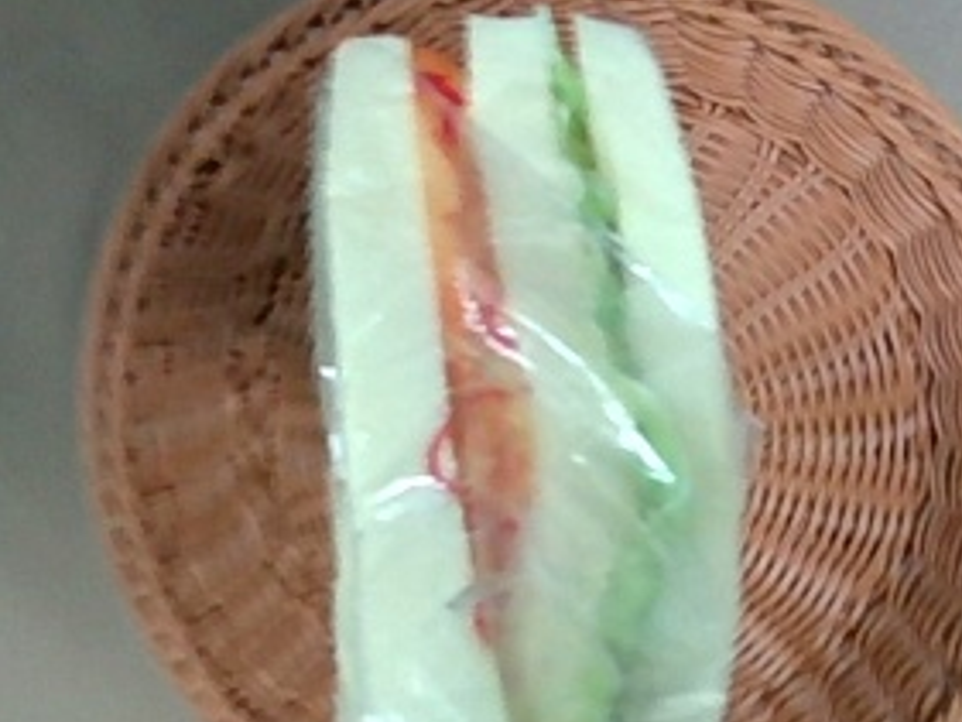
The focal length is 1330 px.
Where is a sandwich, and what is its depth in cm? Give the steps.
Position in the image: (532, 419)
Endpoints: (336, 588), (736, 570)
Size in pixels = √((736 - 336)² + (588 - 570)²) = 400 px
Actual size ≈ 3.8 cm
Depth = focal length · actual size / size in pixels = 1330 · 3.8 / 400 = 12.6 cm
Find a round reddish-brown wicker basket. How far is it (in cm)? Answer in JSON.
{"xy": [898, 350], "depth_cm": 40.6}
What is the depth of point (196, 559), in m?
0.426
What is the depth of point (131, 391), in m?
0.407
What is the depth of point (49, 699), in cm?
49.2
